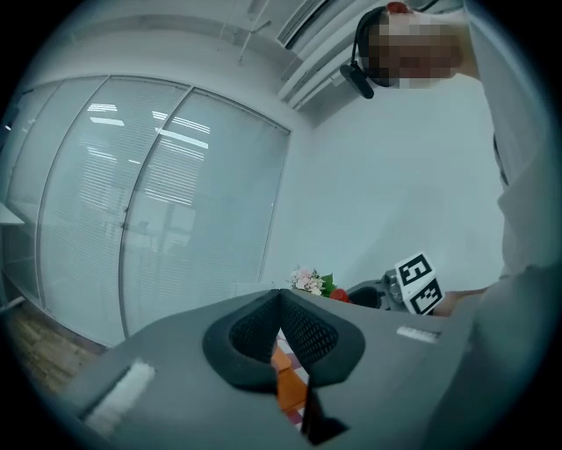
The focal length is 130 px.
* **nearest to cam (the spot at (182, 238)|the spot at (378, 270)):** The spot at (378, 270).
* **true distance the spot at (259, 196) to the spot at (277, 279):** 75.2 cm.
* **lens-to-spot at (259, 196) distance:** 108.7 cm.
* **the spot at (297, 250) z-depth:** 117.0 cm.
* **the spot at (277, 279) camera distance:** 113.9 cm.
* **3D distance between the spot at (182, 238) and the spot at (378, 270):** 123.0 cm.
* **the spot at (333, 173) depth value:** 104.2 cm.
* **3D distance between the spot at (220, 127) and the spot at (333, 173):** 102.7 cm.
